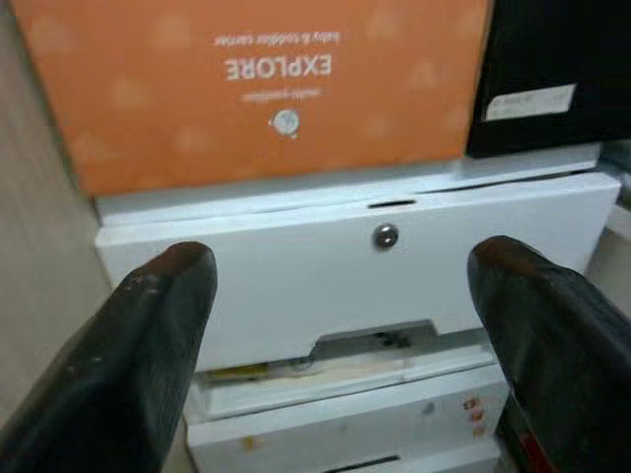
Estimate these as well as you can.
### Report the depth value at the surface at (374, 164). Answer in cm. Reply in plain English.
The distance from the camera to the surface at (374, 164) is 31.0 cm.

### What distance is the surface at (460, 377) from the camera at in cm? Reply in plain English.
As far as I can tell, the surface at (460, 377) is 49.5 cm from the camera.

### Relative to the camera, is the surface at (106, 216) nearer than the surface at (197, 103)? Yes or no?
no

